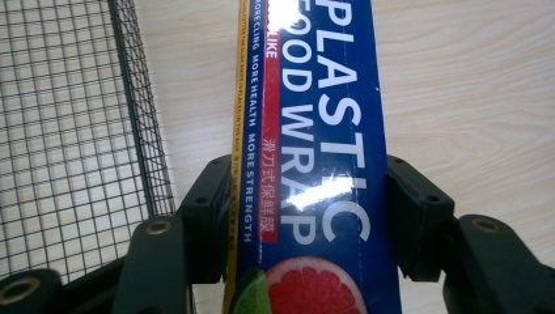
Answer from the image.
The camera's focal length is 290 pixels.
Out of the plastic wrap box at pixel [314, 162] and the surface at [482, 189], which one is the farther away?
surface at [482, 189]
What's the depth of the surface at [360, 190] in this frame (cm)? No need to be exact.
9
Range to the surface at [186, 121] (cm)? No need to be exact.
26
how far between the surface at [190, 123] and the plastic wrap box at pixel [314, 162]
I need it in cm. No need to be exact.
20
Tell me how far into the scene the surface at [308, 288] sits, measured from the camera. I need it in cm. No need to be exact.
7
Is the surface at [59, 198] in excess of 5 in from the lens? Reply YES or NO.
YES
